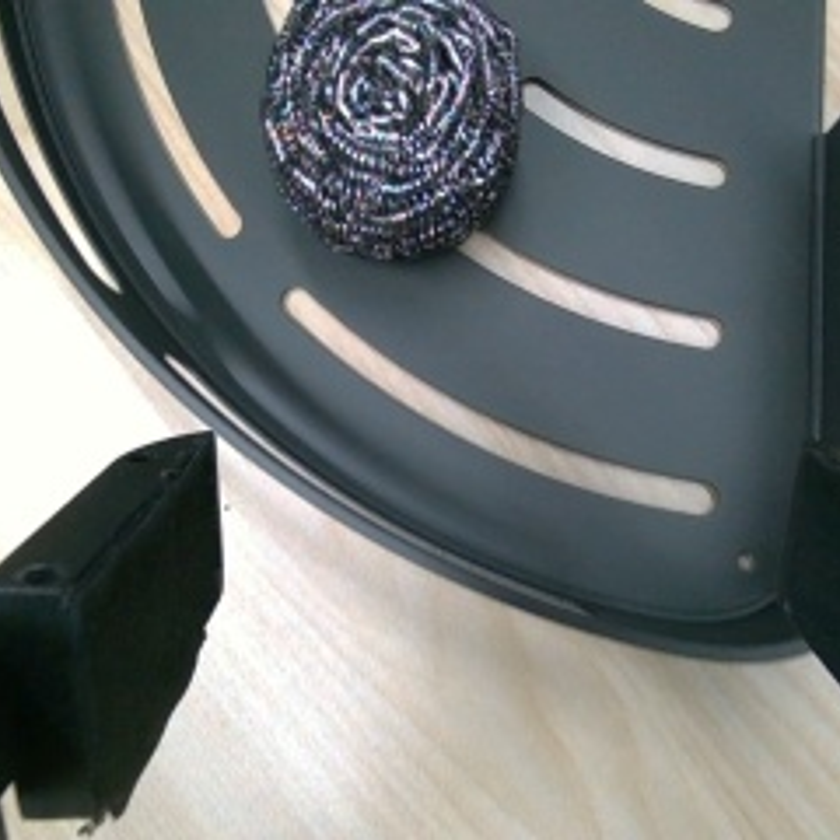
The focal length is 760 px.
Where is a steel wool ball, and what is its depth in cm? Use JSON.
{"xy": [418, 134], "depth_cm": 15.8}
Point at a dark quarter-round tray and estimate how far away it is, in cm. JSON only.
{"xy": [736, 225], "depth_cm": 18.8}
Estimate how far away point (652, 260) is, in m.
0.19
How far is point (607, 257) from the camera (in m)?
0.19
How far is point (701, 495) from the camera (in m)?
0.19
